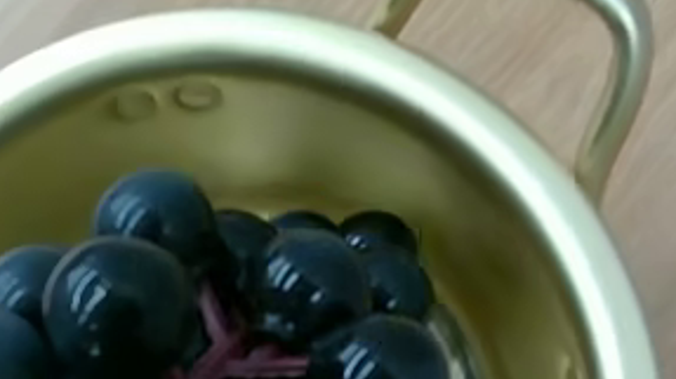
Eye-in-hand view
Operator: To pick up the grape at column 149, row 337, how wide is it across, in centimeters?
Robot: 2.1 cm
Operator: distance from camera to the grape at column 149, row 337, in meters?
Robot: 0.124 m
